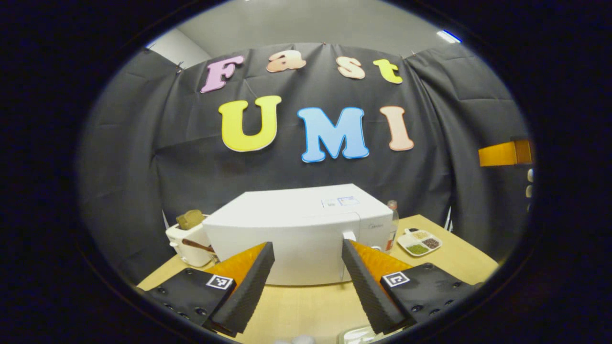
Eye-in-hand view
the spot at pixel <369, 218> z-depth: 28.6 cm
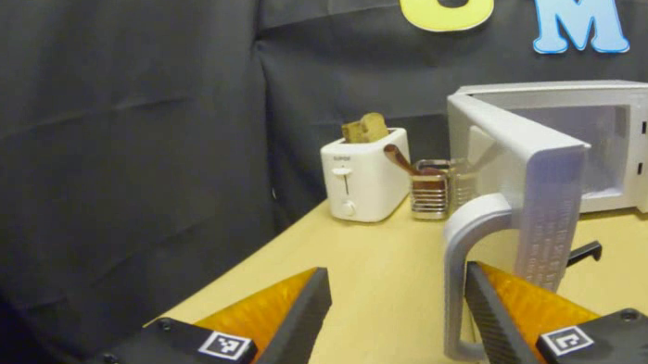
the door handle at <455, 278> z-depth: 14.2 cm
